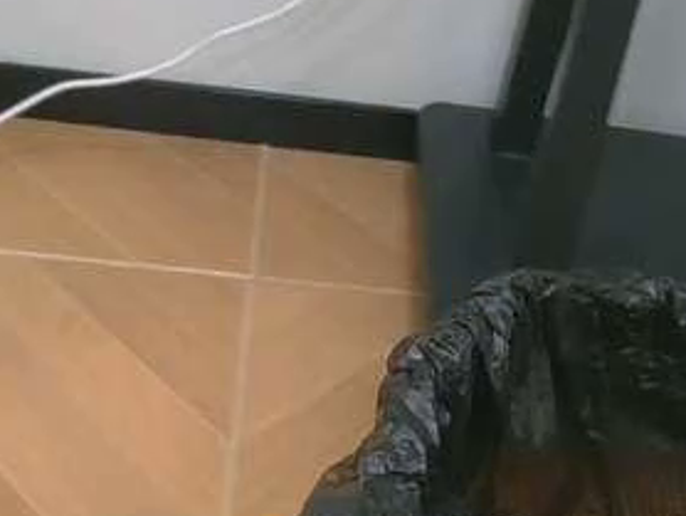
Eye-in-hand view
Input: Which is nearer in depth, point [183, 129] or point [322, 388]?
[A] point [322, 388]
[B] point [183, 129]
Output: A
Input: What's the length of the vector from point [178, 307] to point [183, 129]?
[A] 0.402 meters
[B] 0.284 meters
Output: B
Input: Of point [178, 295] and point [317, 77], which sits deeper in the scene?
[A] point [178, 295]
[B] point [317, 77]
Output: B
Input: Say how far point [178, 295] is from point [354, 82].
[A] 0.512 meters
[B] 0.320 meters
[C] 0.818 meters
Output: B
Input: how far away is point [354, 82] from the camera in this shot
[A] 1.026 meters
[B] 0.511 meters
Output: A
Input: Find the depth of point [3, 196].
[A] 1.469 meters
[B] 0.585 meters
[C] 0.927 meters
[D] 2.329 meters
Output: C
